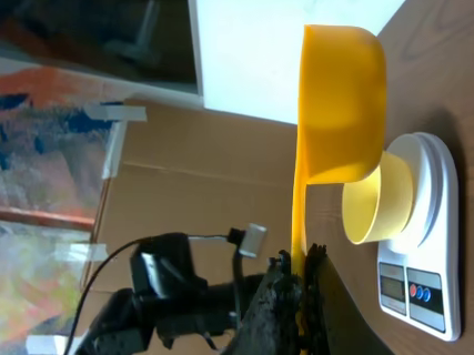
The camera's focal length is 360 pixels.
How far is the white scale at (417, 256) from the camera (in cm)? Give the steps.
Real span ≈ 21.1 cm
Edge pixels: (416, 133), (419, 327)
Span in pixels = sqrt((419 - 416)^2 + (327 - 133)^2) = 194 px
Depth = focal length * real span / span in pixels = 360 * 21.1 / 194 = 39.2 cm
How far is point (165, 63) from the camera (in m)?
1.218
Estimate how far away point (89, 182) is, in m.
1.108
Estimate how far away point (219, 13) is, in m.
0.710
